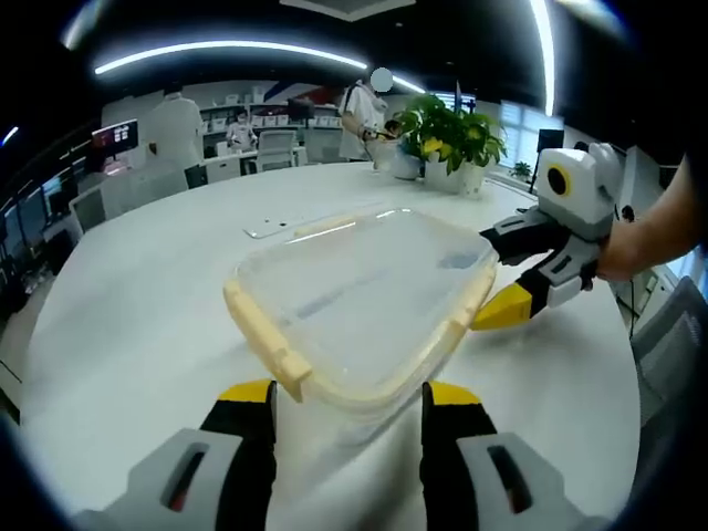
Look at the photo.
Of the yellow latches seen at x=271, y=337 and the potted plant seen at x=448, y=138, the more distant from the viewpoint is the potted plant.
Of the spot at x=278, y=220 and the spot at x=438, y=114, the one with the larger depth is the spot at x=438, y=114.
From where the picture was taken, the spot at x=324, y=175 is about 76.7 cm away.
